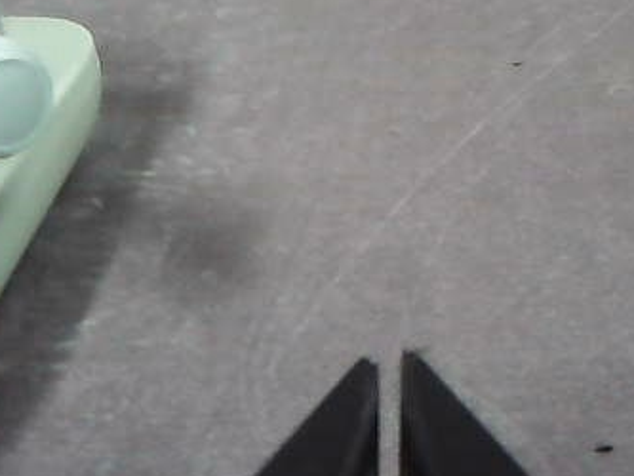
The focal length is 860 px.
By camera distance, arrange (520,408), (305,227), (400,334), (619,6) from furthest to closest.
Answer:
(619,6) > (305,227) > (400,334) > (520,408)

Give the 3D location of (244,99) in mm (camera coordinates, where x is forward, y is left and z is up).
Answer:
(439, 37, 71)

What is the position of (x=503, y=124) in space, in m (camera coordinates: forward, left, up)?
(0.395, -0.087, 0.053)

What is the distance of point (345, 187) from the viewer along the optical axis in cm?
36.8

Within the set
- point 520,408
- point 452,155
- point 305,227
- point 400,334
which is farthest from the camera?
point 452,155

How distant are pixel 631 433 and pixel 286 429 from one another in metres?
0.10

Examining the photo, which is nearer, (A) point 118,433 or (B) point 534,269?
(A) point 118,433

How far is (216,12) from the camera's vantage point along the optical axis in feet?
1.74

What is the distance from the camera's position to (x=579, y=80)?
421mm

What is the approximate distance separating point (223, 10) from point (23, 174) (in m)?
0.26

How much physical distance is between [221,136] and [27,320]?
5.23 inches

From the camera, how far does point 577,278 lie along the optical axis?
0.31 m

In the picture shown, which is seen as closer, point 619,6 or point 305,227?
point 305,227

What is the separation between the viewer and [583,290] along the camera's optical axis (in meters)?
0.30

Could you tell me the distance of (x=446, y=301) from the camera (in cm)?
30.6

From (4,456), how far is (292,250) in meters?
0.12

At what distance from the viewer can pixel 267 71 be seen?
1.517ft

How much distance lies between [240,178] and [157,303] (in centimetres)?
8.2

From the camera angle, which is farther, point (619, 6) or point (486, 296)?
point (619, 6)

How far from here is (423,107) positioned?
0.41 metres

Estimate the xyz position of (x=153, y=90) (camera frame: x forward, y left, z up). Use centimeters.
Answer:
(45.6, 8.6, 7.8)

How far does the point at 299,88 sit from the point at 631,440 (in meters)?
0.26

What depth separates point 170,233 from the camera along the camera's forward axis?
35.5 centimetres
